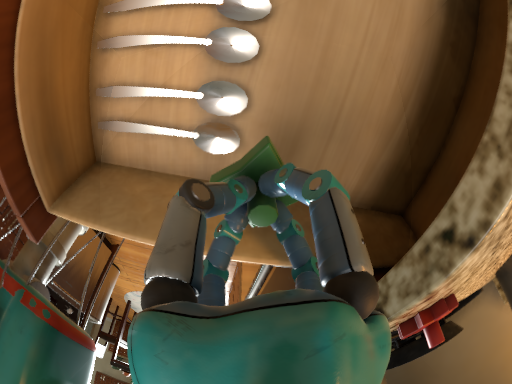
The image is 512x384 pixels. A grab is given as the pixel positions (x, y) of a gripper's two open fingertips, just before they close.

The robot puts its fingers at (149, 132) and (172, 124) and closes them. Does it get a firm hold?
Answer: No

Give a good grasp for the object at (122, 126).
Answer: [[160, 114], [161, 141]]

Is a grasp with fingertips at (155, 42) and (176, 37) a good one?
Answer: No

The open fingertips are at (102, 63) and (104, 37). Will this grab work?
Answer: No

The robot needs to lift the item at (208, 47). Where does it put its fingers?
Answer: [[167, 54], [169, 26]]

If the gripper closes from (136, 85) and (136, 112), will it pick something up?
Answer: No

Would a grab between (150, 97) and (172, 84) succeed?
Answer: No

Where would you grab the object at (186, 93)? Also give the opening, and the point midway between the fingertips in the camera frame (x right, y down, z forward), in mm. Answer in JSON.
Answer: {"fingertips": [[162, 76], [162, 105]], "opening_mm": 33, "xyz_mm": [-102, -110, 181]}

